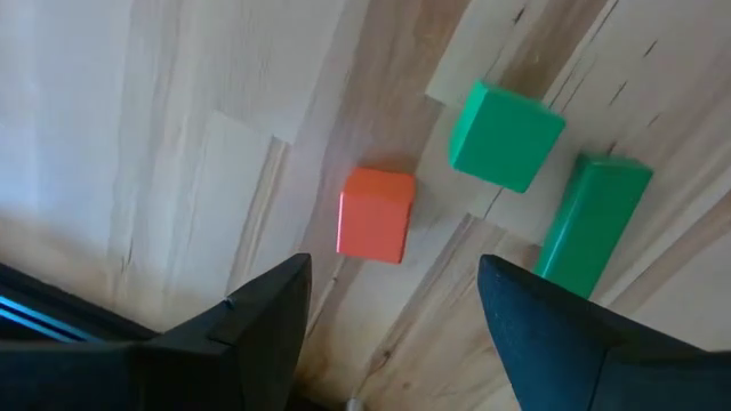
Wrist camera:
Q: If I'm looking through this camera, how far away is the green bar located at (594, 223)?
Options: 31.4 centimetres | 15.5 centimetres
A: 15.5 centimetres
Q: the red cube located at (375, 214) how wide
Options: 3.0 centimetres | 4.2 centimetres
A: 3.0 centimetres
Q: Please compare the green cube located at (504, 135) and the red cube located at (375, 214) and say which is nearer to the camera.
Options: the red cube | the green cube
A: the green cube
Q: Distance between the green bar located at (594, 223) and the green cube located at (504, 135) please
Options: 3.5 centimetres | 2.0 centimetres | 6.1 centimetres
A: 6.1 centimetres
